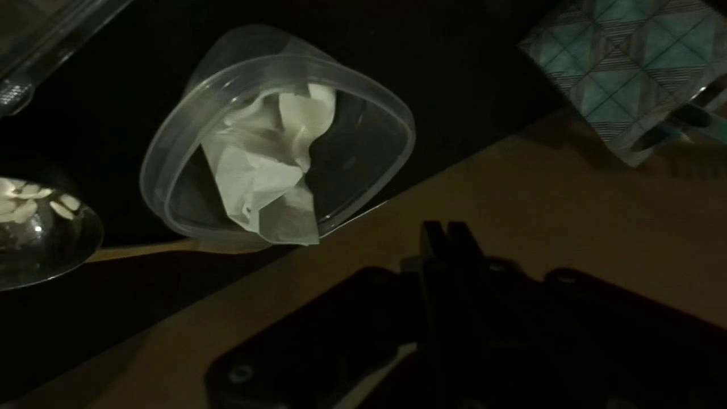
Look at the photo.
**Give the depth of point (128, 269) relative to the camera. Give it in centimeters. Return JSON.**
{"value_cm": 44.3}

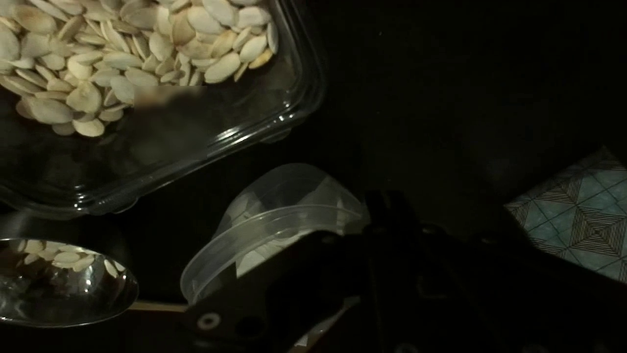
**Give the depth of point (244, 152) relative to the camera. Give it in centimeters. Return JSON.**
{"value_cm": 28.5}

